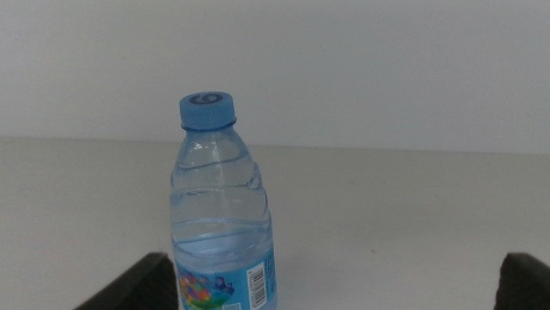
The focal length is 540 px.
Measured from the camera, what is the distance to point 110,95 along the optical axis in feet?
2.295

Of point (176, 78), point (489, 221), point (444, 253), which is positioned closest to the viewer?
point (444, 253)

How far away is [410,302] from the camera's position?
39.2 centimetres

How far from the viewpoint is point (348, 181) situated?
0.570 meters

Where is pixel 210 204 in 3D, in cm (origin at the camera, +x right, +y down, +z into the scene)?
(-3.8, 2.9, 32.3)

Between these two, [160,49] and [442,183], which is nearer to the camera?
[442,183]

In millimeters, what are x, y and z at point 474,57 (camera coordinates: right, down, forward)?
(219, -106, 578)

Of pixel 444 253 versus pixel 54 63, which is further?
pixel 54 63

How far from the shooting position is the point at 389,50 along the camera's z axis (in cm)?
59.4

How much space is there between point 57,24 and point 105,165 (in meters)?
0.185

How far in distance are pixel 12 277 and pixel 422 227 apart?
34.6 centimetres

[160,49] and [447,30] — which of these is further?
[160,49]

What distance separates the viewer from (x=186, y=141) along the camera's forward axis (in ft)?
1.042

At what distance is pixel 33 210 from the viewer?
1.806 feet

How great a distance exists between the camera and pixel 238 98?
660 mm

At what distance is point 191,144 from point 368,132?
365 millimetres

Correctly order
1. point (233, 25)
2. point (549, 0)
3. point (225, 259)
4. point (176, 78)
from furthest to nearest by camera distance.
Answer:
point (176, 78) → point (233, 25) → point (549, 0) → point (225, 259)

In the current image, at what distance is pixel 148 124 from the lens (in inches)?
27.78

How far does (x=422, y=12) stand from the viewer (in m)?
0.570

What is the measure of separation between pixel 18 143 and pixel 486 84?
22.60 inches

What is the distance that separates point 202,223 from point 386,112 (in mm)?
359

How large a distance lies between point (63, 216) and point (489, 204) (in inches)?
16.19

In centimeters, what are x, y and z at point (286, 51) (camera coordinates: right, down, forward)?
(1.3, -11.9, 62.2)
